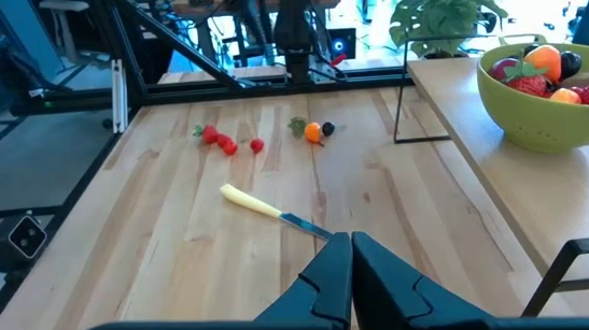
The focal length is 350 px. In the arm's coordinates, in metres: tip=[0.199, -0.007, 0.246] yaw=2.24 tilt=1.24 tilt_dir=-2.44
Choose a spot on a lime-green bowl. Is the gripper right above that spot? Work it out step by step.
Lime-green bowl: pixel (550, 98)
Going straight down, the gripper lands: below the picture
Offset right in the picture ~ 0.174 m
Offset up in the picture ~ 0.201 m
Picture right, in the arm's axes = (cos(yaw), sin(yaw)) = (cos(2.24), sin(2.24)) = (-0.620, 0.784)
Picture up, in the arm's axes = (-sin(yaw), cos(yaw)) = (-0.784, -0.620)
Move = offset right * picture right + offset up * picture up = 0.174 * (-0.620, 0.784) + 0.201 * (-0.784, -0.620) = (-0.265, 0.012) m
Target = tip + move = (0.199, -0.007) + (-0.265, 0.012) = (-0.066, 0.005) m
Length of the move = sqrt((-0.265)**2 + 0.012**2) = 0.265 m
Lined up (within 0.02 m)? 0.265 >= 0.02, so no
